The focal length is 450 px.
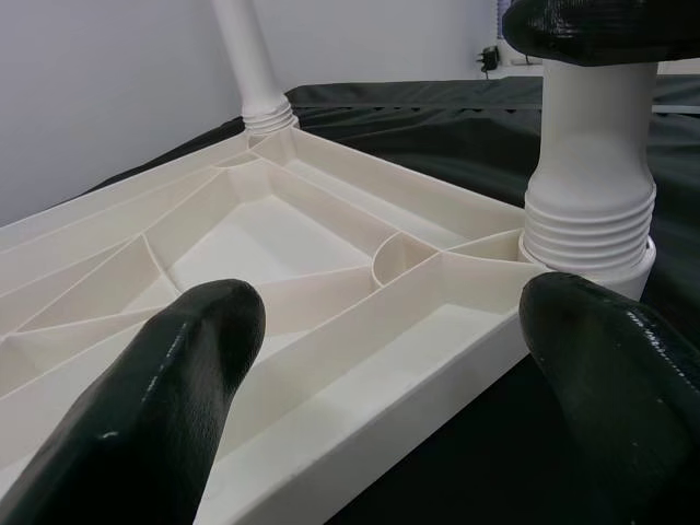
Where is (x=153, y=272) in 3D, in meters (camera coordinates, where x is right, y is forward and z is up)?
(-0.141, 0.318, -0.011)

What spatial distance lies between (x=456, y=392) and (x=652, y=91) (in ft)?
0.45

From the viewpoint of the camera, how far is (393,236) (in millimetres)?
253

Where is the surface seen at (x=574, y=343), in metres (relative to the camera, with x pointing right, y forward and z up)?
(0.041, 0.082, -0.016)

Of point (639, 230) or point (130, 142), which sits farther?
point (130, 142)

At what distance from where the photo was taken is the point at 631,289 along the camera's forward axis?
0.20 meters

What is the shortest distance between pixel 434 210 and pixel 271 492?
202mm

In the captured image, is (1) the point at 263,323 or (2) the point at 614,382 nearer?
(2) the point at 614,382

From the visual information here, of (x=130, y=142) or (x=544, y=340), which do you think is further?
(x=130, y=142)

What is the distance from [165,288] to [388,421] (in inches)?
7.98

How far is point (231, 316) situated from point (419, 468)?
123 millimetres

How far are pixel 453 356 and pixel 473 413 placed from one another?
31mm

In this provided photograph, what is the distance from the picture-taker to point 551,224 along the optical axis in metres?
0.20

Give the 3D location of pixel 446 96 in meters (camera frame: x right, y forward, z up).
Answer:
(0.117, 0.552, 0.198)

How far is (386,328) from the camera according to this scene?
0.21 m

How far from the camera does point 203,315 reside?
7.7 cm

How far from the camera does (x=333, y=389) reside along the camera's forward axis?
196 millimetres

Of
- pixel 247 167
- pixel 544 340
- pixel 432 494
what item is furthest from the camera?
pixel 247 167

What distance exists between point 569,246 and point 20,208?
0.53m

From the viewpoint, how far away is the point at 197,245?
357 millimetres

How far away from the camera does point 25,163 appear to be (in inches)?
18.50

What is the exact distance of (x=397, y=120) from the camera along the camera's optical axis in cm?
51.3

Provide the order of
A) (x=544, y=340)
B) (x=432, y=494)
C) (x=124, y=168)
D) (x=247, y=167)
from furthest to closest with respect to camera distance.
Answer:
(x=124, y=168) → (x=247, y=167) → (x=432, y=494) → (x=544, y=340)
